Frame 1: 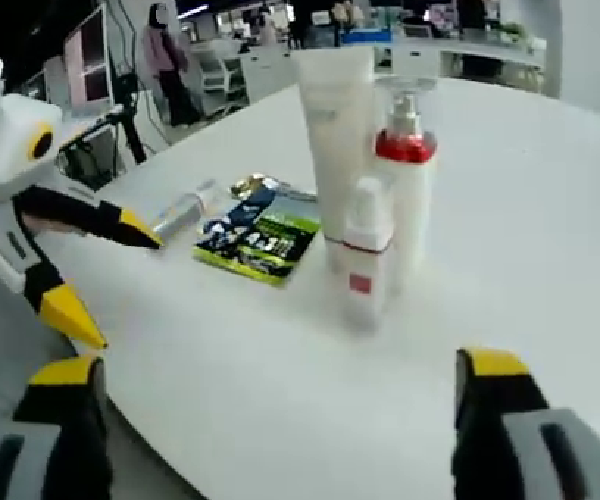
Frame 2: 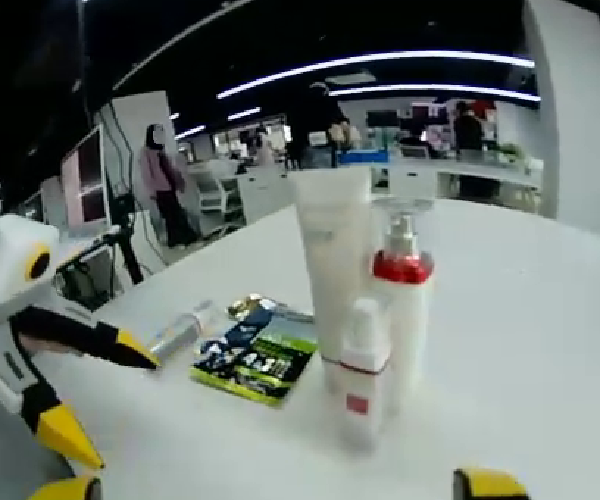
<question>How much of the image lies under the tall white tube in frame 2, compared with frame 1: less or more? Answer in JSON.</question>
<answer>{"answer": "less"}</answer>
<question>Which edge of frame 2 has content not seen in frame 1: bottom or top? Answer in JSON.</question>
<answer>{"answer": "top"}</answer>
